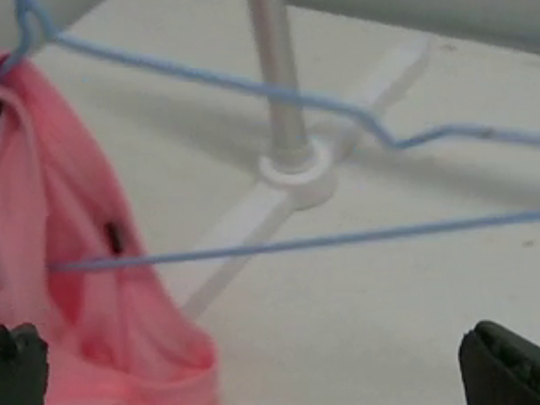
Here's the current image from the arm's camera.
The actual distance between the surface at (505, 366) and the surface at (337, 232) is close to 385 mm.
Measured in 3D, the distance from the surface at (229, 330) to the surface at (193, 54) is 340 mm.
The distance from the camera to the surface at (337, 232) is 509 mm.
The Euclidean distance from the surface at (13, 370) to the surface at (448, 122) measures 495 mm.
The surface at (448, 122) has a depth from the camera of 573 mm.
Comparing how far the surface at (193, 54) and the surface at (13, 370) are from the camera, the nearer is the surface at (13, 370).
